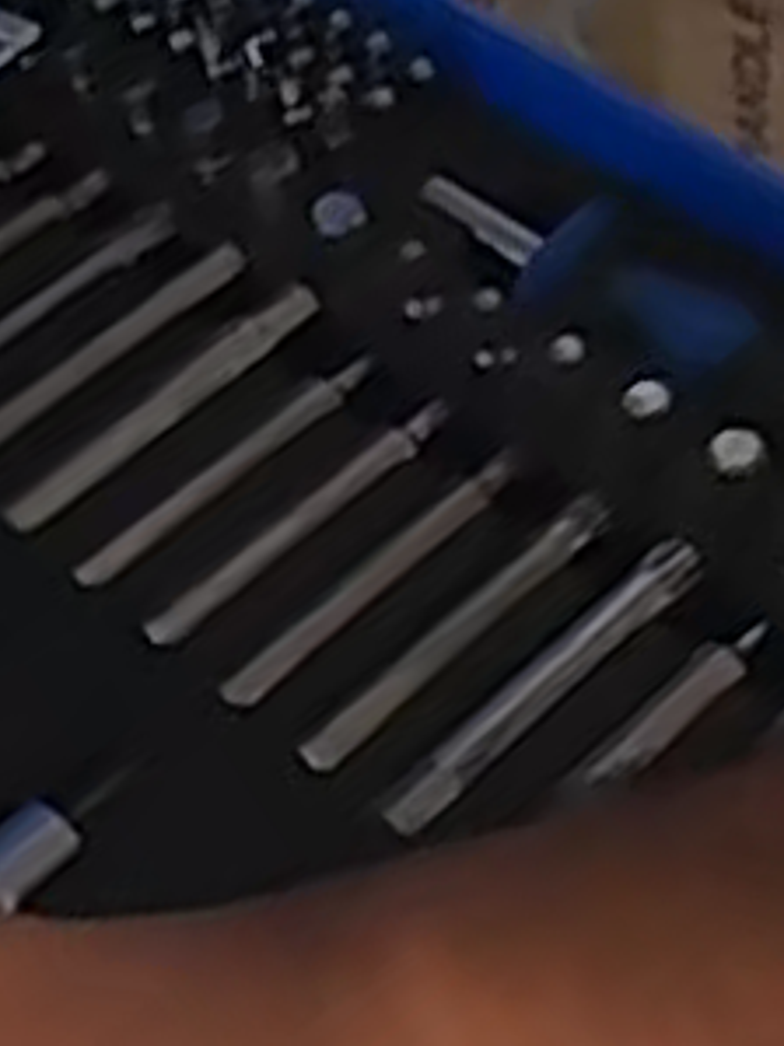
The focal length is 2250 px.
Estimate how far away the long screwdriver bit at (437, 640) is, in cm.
37.9
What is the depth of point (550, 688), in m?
0.372
